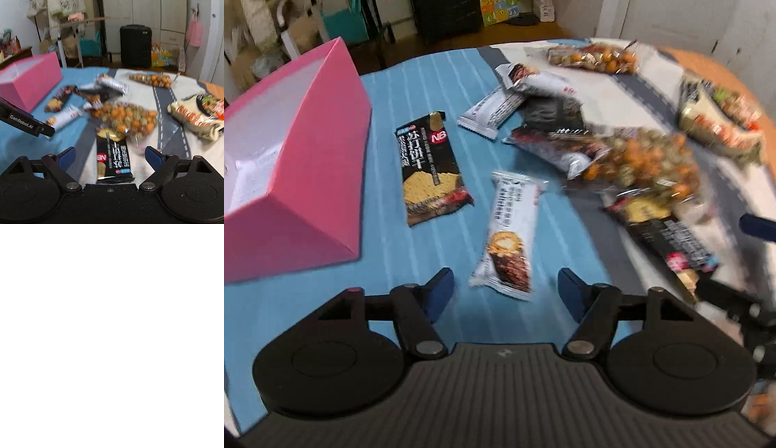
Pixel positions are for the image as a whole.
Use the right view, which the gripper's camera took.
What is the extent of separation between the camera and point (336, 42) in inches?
6.75

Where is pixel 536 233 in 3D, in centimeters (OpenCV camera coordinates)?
(2.7, 1.6, 20.6)

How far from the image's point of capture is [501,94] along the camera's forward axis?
25.2cm

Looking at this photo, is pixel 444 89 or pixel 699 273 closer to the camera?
pixel 699 273

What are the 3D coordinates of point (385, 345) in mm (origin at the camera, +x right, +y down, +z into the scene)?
(-32, 36, 58)

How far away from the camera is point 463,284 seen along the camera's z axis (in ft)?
0.610

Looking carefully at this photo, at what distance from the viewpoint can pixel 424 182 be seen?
0.216m

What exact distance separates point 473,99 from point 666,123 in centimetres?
23.9

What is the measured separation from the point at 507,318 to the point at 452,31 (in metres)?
1.474

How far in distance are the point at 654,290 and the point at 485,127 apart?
0.213 meters

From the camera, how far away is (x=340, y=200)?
0.176m

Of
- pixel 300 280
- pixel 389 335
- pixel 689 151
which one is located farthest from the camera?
pixel 689 151

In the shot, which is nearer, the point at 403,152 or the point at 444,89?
the point at 403,152

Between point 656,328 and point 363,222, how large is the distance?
0.760 feet

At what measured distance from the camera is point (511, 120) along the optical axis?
267 millimetres

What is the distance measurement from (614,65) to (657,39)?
1.222 meters

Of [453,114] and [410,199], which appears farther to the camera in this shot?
[453,114]

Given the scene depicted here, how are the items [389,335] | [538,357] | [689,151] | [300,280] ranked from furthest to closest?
[689,151], [300,280], [389,335], [538,357]

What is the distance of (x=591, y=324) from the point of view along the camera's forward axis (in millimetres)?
72

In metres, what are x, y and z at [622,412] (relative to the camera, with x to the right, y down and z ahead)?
(0.025, 0.042, 0.037)

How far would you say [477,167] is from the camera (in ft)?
0.781

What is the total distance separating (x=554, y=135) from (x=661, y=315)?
0.143 m

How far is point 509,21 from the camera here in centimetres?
126.6
